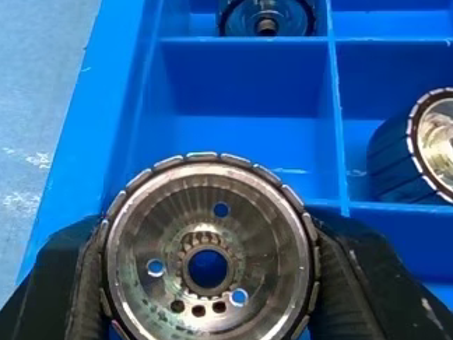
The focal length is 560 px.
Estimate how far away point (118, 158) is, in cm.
12.5
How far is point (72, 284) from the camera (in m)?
0.079
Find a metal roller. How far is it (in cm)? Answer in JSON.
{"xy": [207, 266], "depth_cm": 9.8}
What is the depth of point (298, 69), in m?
0.162
